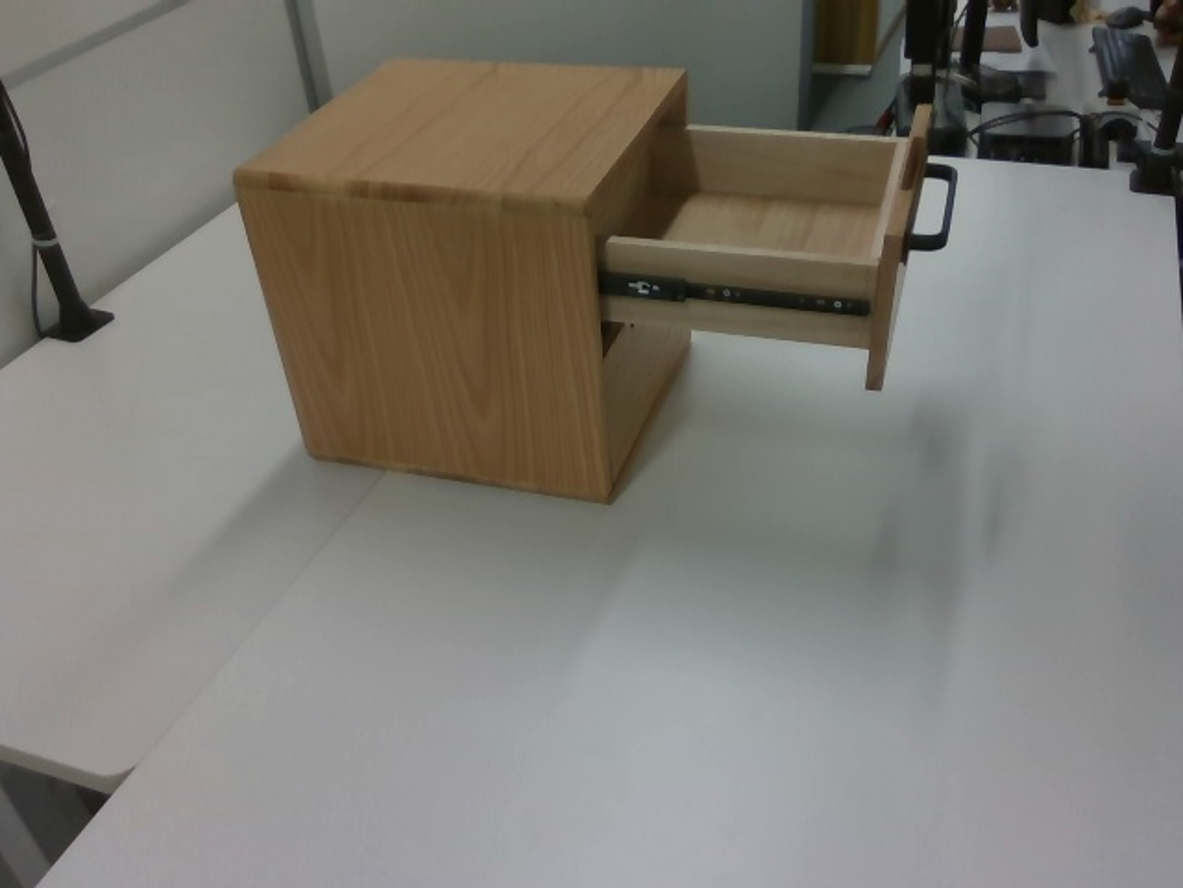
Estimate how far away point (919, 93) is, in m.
1.009
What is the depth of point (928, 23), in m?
0.958
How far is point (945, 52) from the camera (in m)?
1.076
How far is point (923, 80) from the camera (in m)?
1.001
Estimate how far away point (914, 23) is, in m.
0.962
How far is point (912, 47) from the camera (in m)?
0.977
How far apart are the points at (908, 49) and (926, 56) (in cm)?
1.7
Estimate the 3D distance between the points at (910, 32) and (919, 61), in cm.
3.2
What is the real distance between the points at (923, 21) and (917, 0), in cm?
1.7
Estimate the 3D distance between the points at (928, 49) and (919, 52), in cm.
0.8
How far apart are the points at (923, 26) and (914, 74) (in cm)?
4.9
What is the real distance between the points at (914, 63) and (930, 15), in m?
0.048
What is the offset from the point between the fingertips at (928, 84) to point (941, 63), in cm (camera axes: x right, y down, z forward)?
2.1, -2.8, 2.7
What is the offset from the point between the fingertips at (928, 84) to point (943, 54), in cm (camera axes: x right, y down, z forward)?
2.1, -3.5, 2.2
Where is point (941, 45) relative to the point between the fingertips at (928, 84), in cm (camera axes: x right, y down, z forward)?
1.8, -4.3, 1.8
